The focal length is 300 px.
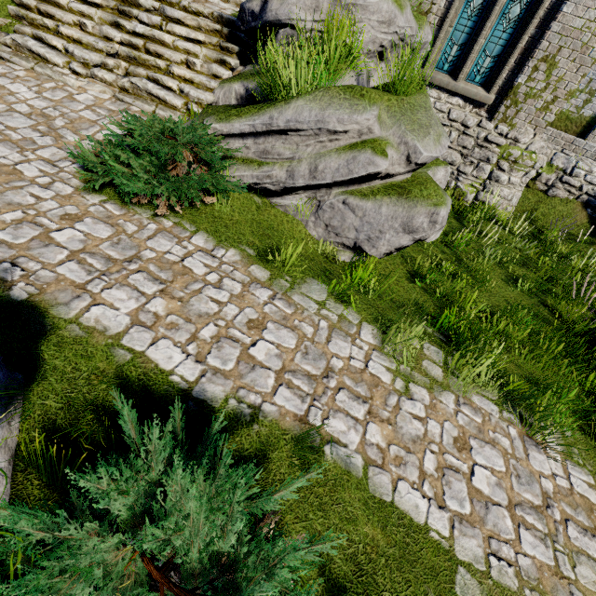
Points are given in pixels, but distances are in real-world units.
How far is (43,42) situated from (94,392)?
7798 mm

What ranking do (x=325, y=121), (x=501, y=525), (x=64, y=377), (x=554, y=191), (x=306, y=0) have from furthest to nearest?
(x=554, y=191) → (x=306, y=0) → (x=325, y=121) → (x=501, y=525) → (x=64, y=377)

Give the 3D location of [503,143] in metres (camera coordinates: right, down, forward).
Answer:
(6.30, -4.73, 9.15)

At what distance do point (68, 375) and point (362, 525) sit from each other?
2865 millimetres

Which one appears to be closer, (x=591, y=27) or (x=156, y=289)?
(x=156, y=289)

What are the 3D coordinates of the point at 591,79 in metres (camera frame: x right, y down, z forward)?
(9.83, -7.31, 9.97)

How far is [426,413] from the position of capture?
11.8 feet

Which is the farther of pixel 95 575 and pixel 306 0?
pixel 306 0

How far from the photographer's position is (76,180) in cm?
438

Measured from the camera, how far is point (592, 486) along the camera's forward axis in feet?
12.0

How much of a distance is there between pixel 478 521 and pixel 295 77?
631cm

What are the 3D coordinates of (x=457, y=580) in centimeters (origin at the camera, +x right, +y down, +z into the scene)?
(135, 239, 252)

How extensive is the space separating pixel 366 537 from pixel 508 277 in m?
7.09

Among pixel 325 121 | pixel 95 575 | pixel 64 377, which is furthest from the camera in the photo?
pixel 325 121

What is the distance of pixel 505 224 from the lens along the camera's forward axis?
9.47 m

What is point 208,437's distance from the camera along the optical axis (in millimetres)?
2250

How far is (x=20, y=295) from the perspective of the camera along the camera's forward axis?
2.95m

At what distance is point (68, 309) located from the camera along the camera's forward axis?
3014 mm

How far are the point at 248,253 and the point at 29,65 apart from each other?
19.9 ft

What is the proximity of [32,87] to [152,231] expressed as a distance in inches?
171

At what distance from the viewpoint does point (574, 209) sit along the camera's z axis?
391 inches

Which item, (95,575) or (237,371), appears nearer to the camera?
(95,575)

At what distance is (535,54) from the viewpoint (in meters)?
7.98
